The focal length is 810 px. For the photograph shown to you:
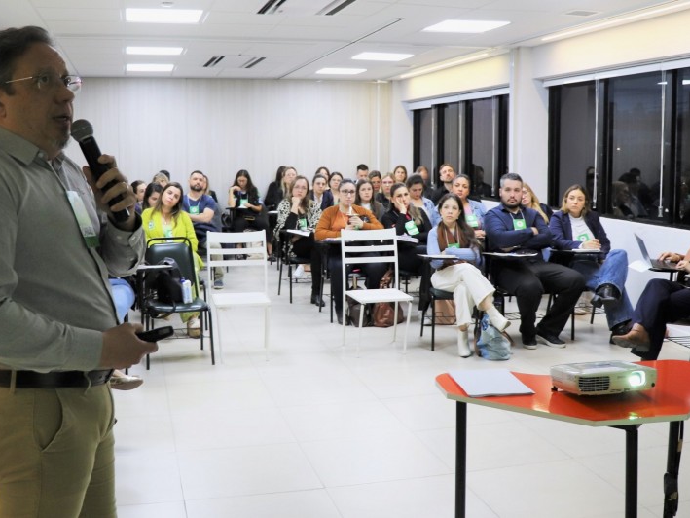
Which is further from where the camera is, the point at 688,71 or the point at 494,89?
the point at 494,89

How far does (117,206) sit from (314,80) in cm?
1372

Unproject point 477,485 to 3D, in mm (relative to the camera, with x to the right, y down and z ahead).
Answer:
(629, 1075, 3829)

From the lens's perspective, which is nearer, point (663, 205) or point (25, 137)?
point (25, 137)

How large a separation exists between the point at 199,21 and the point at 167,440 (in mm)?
4981

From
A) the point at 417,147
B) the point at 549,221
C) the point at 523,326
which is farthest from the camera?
the point at 417,147

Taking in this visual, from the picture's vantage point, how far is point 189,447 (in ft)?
14.4

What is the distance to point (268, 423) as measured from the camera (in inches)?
189

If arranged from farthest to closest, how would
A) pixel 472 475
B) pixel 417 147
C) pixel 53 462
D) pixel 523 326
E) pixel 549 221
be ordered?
pixel 417 147, pixel 549 221, pixel 523 326, pixel 472 475, pixel 53 462

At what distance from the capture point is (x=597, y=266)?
7.32 metres

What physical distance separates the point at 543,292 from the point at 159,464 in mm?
3981

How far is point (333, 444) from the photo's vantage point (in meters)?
4.43

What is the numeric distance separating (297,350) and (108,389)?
489 centimetres

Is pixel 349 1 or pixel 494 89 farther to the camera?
pixel 494 89

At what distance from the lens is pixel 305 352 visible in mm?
6582

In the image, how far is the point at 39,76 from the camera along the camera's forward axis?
1647mm

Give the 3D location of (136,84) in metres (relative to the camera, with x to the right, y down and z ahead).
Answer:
(-3.73, -3.13, 14.43)

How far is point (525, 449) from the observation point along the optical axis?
432 cm

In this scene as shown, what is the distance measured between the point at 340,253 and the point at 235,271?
3.71 m

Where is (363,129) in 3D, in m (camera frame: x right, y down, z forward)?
(0.36, -2.51, 15.57)

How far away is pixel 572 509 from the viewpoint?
354cm

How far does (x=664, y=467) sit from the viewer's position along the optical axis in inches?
159

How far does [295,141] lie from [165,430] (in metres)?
11.0
